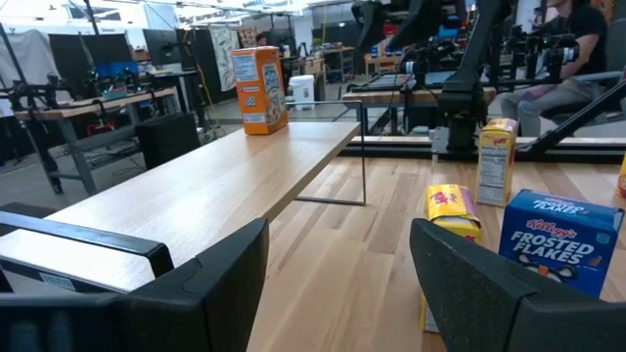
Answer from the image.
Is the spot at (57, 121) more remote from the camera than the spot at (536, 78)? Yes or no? Yes
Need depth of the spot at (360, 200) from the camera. Roughly 0.57 m
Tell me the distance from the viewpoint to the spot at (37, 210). Roughly 2.82 m
